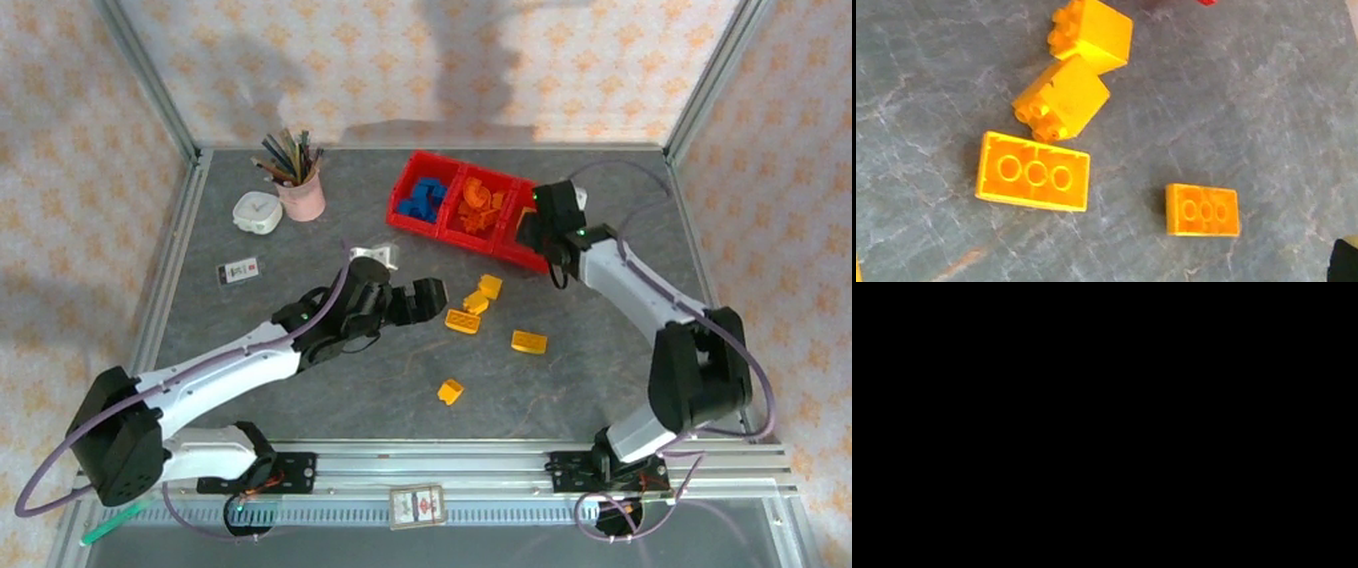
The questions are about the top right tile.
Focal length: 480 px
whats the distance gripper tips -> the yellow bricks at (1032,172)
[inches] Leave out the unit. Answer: 6.4
